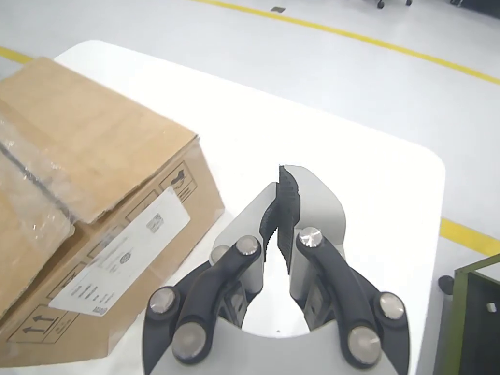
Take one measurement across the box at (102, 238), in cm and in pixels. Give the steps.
Physical size ≈ 31.1 cm
Edges: (102, 86), (102, 356)
Apparent size = 356 - 86 = 270 px
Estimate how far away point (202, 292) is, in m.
0.068
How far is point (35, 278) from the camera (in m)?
0.159
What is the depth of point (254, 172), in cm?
40.4
